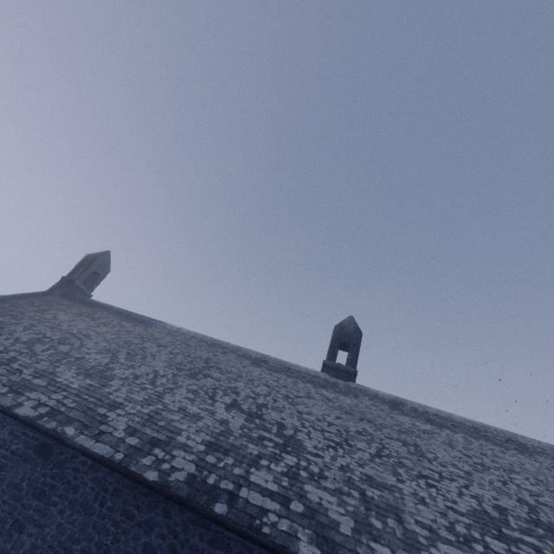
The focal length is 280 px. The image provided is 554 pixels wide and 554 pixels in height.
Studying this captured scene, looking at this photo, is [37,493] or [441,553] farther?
[37,493]

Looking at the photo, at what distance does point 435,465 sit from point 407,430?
72.4 inches

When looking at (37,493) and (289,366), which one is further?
(289,366)

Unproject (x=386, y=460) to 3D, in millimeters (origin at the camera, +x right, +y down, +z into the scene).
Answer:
(3789, 6336, 9586)

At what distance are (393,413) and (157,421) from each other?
1012 cm

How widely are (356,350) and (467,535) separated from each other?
8695 millimetres

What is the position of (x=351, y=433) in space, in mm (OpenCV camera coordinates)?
(2887, 6024, 10680)

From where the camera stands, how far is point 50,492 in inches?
286

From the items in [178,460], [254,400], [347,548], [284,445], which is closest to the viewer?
[347,548]

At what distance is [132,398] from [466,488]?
11.6m

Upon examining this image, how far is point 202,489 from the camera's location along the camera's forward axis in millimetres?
7129

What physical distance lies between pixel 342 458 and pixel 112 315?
1524 cm

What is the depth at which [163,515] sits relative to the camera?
6.78m

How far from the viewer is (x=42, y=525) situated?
687 centimetres

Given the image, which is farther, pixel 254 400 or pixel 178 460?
pixel 254 400

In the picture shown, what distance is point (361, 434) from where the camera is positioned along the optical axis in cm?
1070

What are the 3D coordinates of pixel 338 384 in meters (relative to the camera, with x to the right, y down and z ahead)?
(3.18, 5.54, 14.23)

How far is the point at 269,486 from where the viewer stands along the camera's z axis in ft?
24.8

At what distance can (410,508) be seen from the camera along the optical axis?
7.80 m

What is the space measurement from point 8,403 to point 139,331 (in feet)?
23.3

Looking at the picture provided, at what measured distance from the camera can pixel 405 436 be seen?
439 inches

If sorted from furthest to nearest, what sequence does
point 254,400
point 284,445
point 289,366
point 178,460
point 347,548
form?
point 289,366 > point 254,400 > point 284,445 > point 178,460 > point 347,548

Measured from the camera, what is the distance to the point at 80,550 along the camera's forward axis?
6.52 meters
